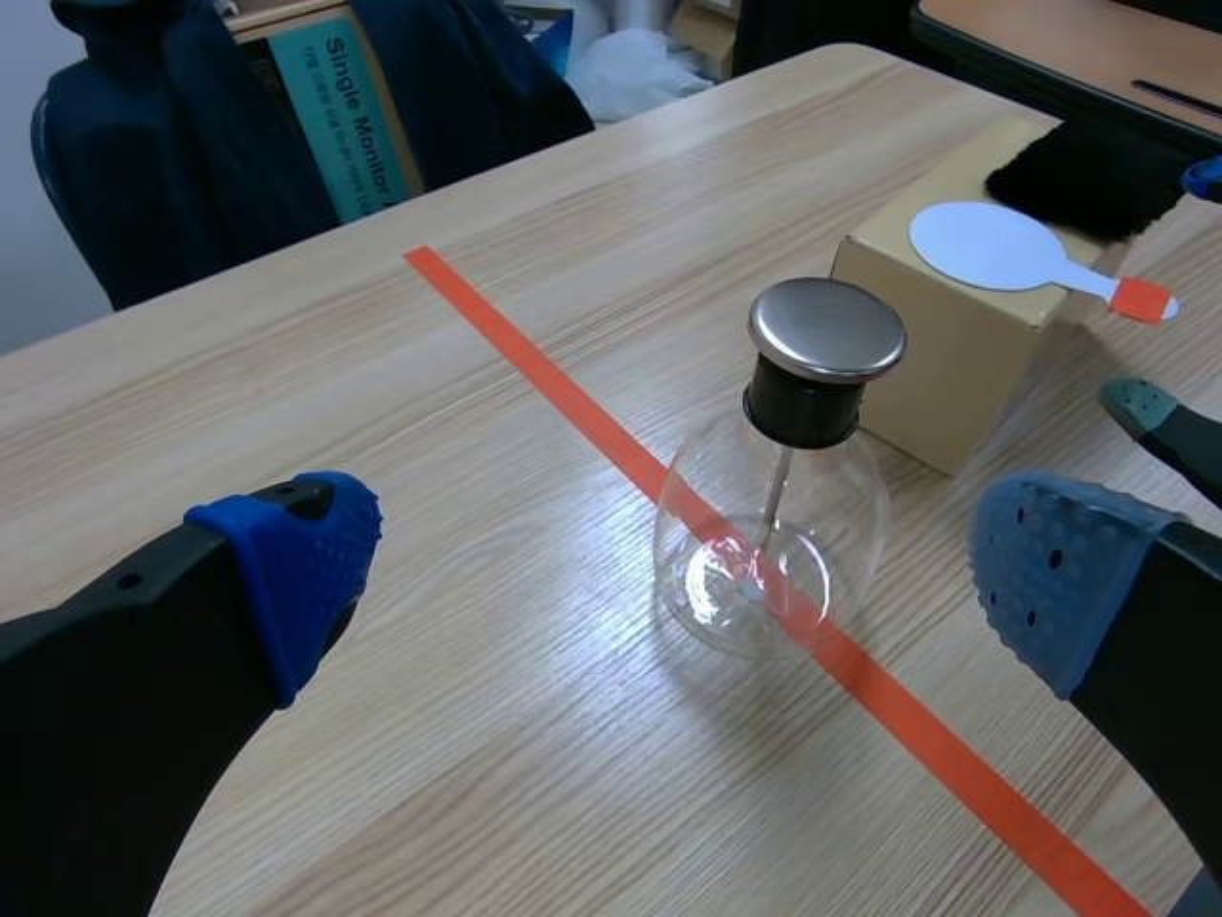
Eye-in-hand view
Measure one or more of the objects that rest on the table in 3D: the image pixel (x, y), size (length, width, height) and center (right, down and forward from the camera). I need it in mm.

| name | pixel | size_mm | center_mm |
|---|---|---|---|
| clear glass bottle | [772, 518] | [84, 61, 153] | [61, 17, 283] |

